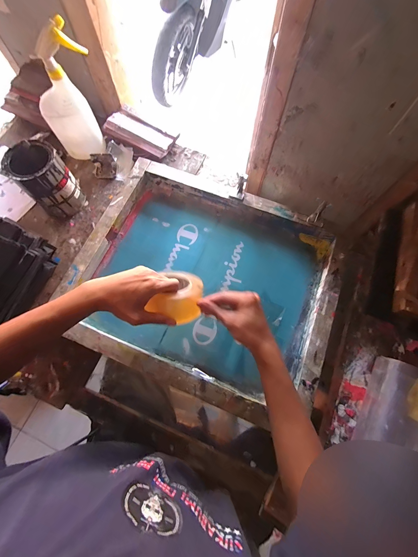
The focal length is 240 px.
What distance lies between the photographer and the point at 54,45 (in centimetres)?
48.0

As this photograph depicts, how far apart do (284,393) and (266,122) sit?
563 millimetres

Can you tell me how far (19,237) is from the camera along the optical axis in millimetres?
490

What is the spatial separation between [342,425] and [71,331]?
1.869ft

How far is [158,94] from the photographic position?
1406 millimetres

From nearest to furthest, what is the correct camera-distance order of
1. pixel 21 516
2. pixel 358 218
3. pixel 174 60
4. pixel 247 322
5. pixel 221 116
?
pixel 21 516 < pixel 247 322 < pixel 358 218 < pixel 174 60 < pixel 221 116

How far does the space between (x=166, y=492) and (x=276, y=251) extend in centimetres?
49.6

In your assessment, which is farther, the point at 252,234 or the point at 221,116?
the point at 221,116

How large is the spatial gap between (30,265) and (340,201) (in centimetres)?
76.6

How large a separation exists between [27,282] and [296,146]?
2.204 ft

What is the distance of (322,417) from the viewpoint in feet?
1.628

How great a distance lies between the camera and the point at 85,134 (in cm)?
62.5

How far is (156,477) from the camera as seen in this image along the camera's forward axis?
30.9cm

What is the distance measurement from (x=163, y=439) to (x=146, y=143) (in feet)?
2.349

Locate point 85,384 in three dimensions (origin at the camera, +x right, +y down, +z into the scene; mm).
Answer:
(-263, 226, 517)

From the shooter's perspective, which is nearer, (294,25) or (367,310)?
(294,25)

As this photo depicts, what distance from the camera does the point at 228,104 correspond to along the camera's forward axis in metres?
2.117

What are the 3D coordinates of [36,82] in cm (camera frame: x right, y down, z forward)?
(-48.1, -54.9, 68.0)

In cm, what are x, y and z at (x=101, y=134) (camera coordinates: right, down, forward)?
(-29.0, -38.6, 65.2)

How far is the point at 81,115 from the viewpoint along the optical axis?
0.585m

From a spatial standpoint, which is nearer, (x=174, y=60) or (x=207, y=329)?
(x=207, y=329)

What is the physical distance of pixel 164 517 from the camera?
250mm

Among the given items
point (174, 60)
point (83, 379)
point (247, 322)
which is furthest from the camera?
point (174, 60)
